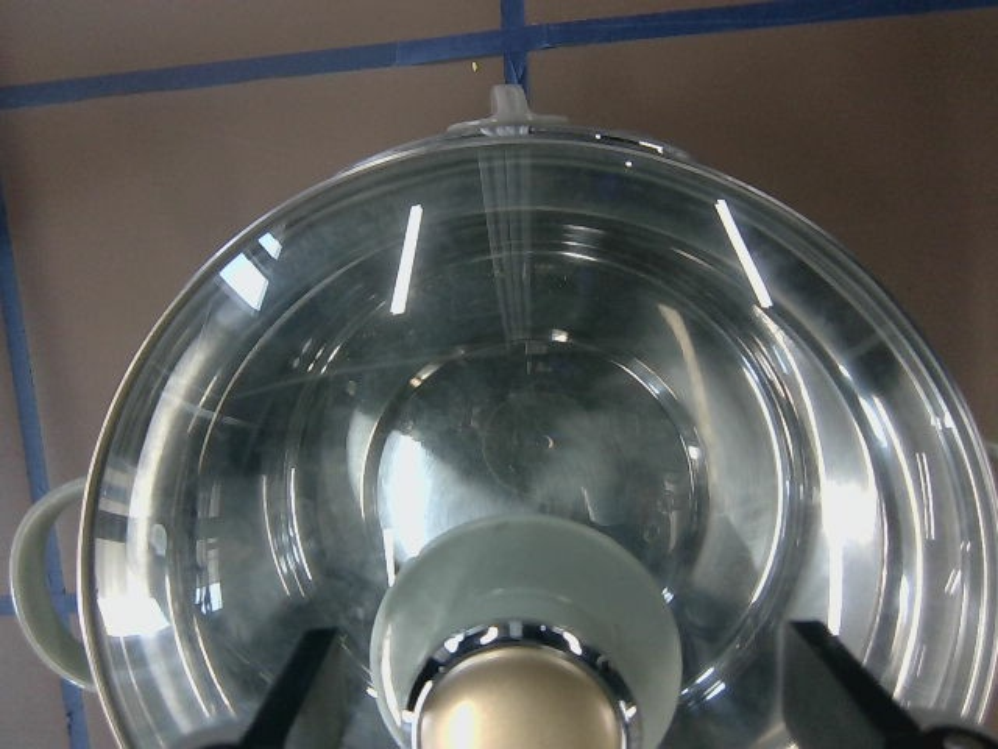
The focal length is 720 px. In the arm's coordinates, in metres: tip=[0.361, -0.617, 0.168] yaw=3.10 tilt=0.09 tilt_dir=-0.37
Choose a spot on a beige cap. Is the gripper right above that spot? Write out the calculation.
Beige cap: at (521, 706)
Spot straight below the gripper: (557, 640)
Error right in the image ~ -0.006 m
Error up in the image ~ 0.001 m
Image right, in the arm's axes = (cos(yaw), sin(yaw)) = (cos(3.10), sin(3.10)) = (-0.999, 0.042)
Image up, in the arm's axes = (-sin(yaw), cos(yaw)) = (-0.042, -0.999)
Move = error right * image right + error up * image up = -0.006 * (-0.999, 0.042) + 0.001 * (-0.042, -0.999) = (0.006, -0.001) m
Goal = tip + move = (0.361, -0.617) + (0.006, -0.001) = (0.367, -0.618) m
Distance to move = sqrt(0.006**2 + (-0.001)**2) = 0.006 m
Lined up (within 0.02 m)? 0.006 < 0.02, so yes
